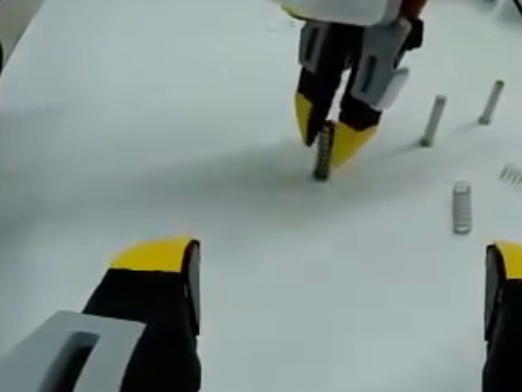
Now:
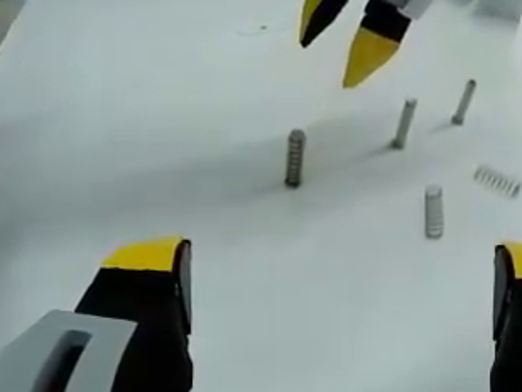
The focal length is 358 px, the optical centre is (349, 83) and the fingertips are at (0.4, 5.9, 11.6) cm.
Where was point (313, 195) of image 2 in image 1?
[339, 190]
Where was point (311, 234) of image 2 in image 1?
[337, 228]
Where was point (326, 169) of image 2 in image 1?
[354, 164]
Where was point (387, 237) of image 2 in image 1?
[411, 234]
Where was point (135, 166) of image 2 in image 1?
[156, 158]
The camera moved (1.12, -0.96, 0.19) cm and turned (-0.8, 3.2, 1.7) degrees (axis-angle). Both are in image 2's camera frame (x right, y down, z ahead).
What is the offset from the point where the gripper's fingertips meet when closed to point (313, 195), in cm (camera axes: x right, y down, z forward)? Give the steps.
Same point in image 1: (339, 190)
Lens distortion: too large to triangulate
Estimated depth ~ 30.2 cm
Right of the camera ~ -3.2 cm
Down from the camera ~ 9.8 cm
From the fingertips = (right, down, depth) - fingertips = (-3.2, 9.8, 30.2) - (0.4, 5.9, 11.6) = (-3.6, 3.9, 18.6) cm
Between the fingers? no
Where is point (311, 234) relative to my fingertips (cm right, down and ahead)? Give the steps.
Same point in image 1: (337, 228)
Lens distortion: too large to triangulate
Estimated depth ~ 26.7 cm
Right of the camera ~ -3.0 cm
Down from the camera ~ 12.0 cm
From the fingertips = (right, down, depth) - fingertips = (-3.0, 12.0, 26.7) - (0.4, 5.9, 11.6) = (-3.4, 6.1, 15.1) cm
Between the fingers? no
